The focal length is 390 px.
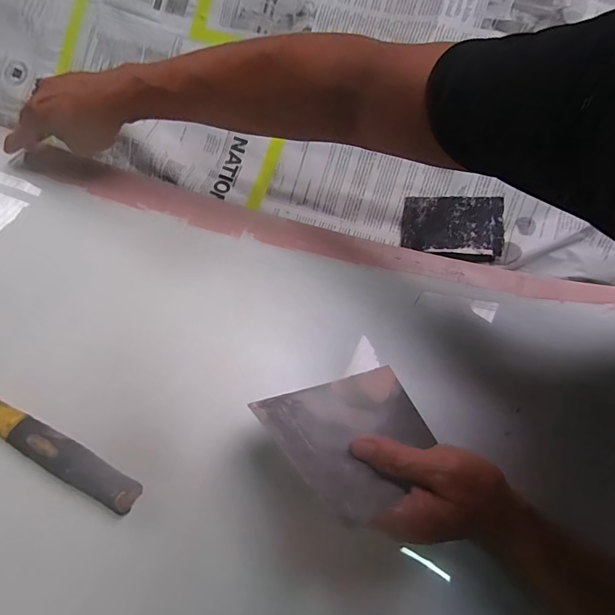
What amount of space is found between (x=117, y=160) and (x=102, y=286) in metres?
0.22

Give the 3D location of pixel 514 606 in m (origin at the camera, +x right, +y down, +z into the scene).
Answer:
(0.150, 0.217, 0.282)

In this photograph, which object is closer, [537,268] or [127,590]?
[127,590]

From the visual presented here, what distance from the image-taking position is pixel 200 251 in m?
0.41

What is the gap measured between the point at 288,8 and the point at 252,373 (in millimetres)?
447

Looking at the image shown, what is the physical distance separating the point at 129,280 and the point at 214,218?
0.11 m

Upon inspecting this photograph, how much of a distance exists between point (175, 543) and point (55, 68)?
23.70 inches

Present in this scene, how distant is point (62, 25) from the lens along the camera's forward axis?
518mm

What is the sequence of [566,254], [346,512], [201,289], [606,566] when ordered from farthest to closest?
[566,254] > [201,289] > [606,566] > [346,512]

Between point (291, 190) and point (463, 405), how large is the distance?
31.7 cm

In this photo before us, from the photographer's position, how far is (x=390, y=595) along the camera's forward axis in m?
0.29

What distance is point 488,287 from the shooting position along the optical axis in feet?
1.30

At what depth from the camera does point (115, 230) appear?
0.41m

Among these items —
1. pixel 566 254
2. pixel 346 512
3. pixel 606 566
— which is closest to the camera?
pixel 346 512

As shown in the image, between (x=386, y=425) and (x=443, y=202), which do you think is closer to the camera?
(x=386, y=425)

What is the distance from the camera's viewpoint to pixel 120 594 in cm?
27.6

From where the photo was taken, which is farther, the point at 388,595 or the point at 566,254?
the point at 566,254

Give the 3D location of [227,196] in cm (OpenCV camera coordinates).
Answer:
(-10.1, -14.1, 49.3)

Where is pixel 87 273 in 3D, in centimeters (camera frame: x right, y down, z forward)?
(-22.2, -3.5, 39.3)

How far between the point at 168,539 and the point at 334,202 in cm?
38.9

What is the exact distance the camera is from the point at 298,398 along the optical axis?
287 mm

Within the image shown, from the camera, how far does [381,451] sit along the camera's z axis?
0.852ft

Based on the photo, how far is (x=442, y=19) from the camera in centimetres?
44.3
